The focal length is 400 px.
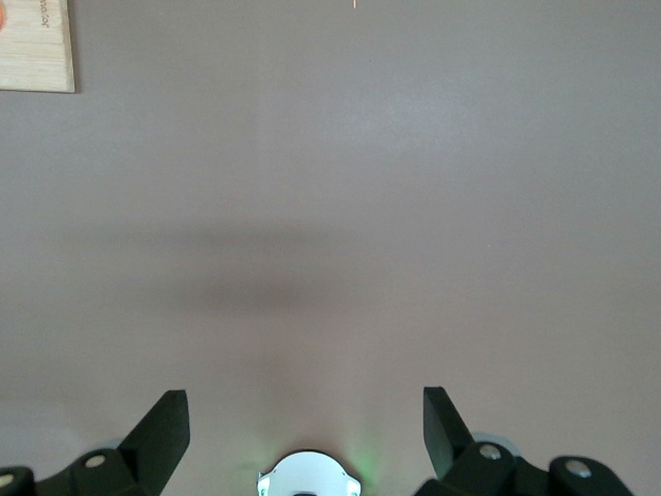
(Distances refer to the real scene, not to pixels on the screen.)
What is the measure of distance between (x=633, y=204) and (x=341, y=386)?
55.1cm

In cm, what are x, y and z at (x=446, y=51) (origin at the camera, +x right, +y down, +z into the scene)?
(16.2, -28.4, 56.8)

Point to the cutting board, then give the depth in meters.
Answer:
(36, 47), 0.572 meters

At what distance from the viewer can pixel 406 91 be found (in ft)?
1.91

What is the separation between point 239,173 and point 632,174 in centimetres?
59.9

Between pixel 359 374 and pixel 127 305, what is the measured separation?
1.343ft

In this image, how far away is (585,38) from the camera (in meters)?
0.56

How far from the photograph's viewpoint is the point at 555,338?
2.175 feet

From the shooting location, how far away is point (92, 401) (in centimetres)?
70.8

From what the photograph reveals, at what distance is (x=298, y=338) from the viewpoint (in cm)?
67.3

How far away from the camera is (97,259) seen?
0.65m

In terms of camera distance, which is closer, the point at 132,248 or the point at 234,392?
the point at 132,248

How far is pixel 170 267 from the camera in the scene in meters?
0.65

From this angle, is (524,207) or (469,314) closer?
(524,207)

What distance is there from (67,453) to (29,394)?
0.433ft

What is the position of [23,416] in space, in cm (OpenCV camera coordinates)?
(-56.1, 30.3, 71.7)

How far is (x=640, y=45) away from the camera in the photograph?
561mm
